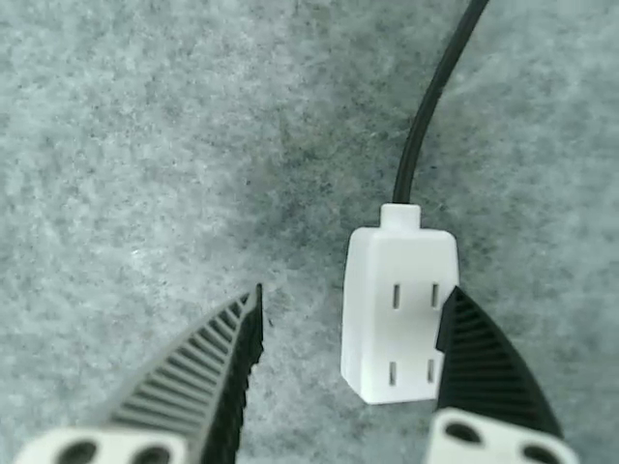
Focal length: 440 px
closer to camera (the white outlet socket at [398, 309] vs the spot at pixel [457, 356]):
the spot at pixel [457, 356]
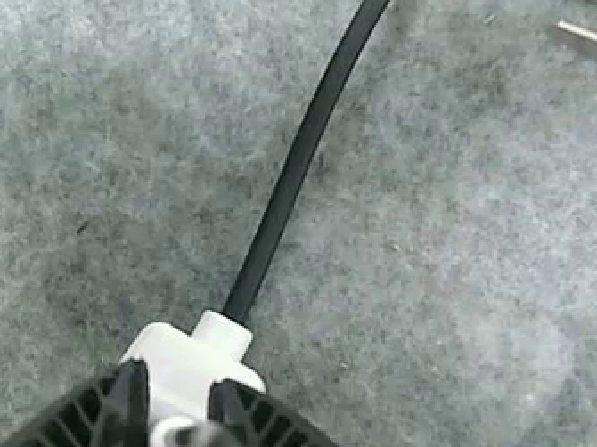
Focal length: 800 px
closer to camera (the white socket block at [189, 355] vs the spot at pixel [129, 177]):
the white socket block at [189, 355]
